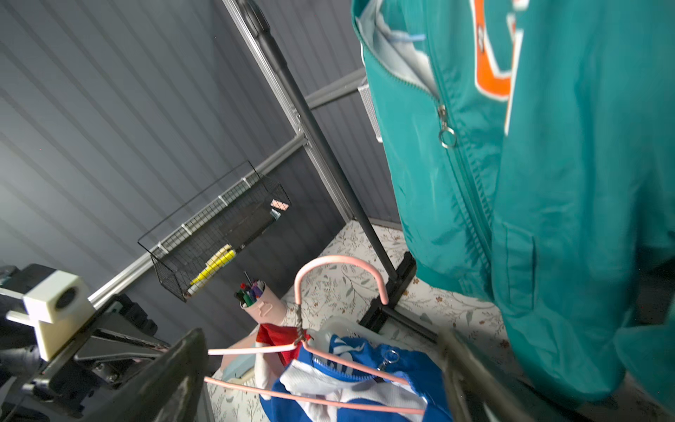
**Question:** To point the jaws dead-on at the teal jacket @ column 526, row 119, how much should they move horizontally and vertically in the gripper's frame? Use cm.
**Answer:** 12.4 right / 6.7 up

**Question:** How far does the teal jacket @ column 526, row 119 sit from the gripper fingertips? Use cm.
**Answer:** 17.0

